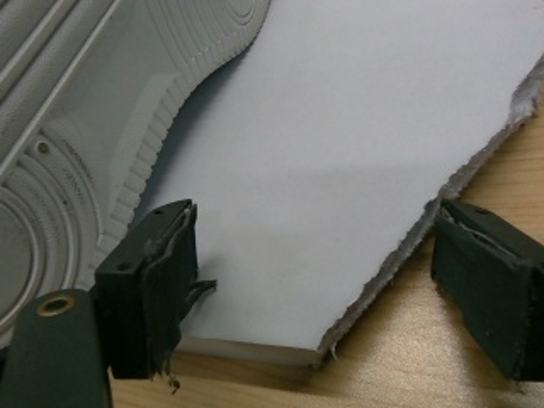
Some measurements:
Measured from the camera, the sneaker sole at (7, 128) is 8.6 centimetres away.
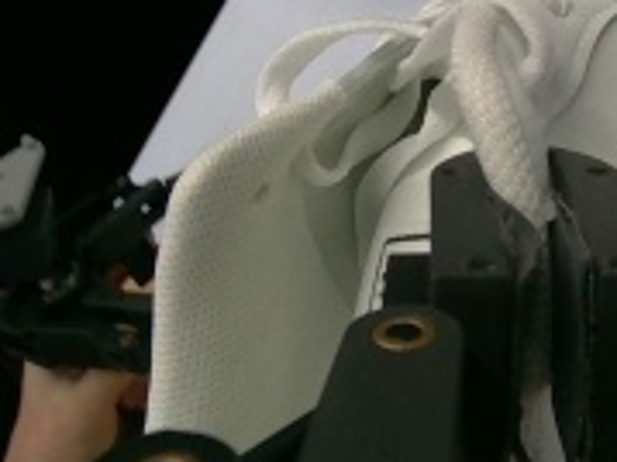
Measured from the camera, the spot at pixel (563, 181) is 9.5 centimetres away.
